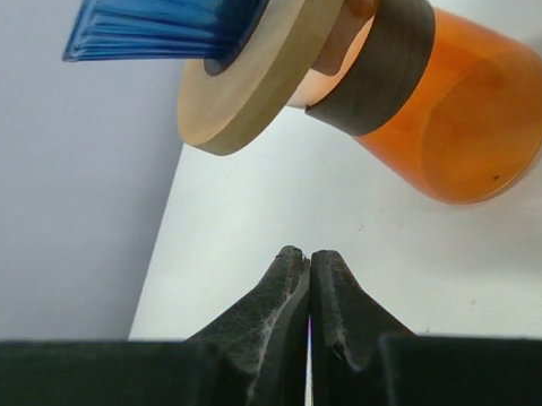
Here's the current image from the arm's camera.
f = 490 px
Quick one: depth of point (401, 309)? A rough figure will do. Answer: approx. 26 cm
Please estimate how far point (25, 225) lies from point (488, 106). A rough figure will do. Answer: approx. 65 cm
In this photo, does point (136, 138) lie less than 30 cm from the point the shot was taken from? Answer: no
